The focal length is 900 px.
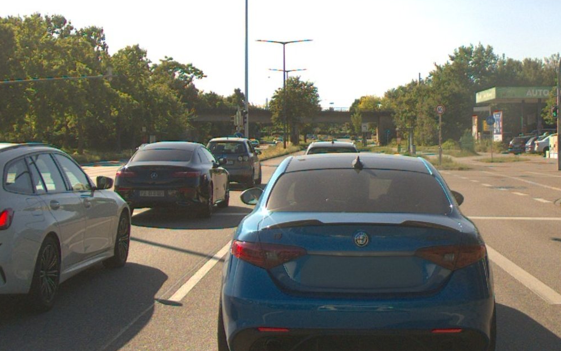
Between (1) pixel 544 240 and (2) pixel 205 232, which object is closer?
(1) pixel 544 240

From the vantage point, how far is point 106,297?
9.11m

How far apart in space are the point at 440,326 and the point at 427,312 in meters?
0.12

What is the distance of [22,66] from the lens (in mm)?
70863

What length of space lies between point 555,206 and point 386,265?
1686 centimetres

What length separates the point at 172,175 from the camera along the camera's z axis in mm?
16915

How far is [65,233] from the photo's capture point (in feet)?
28.5

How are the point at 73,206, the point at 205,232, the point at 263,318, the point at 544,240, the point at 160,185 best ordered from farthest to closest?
the point at 160,185 → the point at 205,232 → the point at 544,240 → the point at 73,206 → the point at 263,318

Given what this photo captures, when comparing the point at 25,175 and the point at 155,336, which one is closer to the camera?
the point at 155,336

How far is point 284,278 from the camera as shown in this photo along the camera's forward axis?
17.5 feet

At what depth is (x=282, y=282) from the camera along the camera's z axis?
5.36m

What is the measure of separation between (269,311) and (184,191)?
11711 mm

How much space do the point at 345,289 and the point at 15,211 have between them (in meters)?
3.48

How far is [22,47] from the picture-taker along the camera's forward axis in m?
72.0

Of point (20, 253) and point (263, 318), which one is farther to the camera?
point (20, 253)

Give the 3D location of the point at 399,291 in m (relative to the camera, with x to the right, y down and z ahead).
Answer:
(0.71, 0.65, 5.31)

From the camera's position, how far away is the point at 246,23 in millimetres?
59140

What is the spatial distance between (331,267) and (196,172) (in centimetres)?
1202

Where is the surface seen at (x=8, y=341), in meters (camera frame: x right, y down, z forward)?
(-2.05, 1.20, 7.11)

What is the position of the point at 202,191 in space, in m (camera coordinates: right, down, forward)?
(-1.45, 0.29, 17.14)

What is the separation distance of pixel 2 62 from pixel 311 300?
223 feet

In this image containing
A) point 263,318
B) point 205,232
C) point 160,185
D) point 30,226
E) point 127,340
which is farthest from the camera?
point 160,185

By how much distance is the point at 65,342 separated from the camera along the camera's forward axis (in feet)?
23.2
